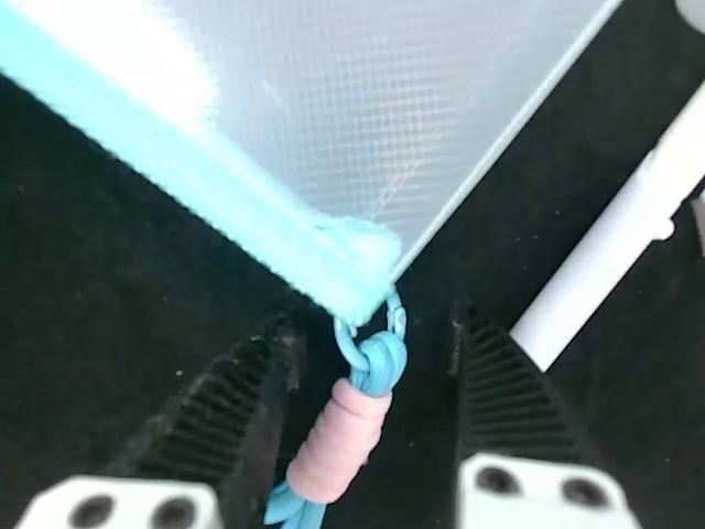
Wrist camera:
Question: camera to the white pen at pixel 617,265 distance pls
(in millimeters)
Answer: Approximately 115 millimeters

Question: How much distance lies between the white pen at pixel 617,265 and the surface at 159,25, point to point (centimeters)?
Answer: Approximately 11.5 centimeters

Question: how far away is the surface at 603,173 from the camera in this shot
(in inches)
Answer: Approximately 4.8 inches

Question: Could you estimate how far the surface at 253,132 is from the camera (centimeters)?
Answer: Approximately 11.6 centimeters

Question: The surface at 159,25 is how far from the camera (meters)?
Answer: Approximately 0.109 meters

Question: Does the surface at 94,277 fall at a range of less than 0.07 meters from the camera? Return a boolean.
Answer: False

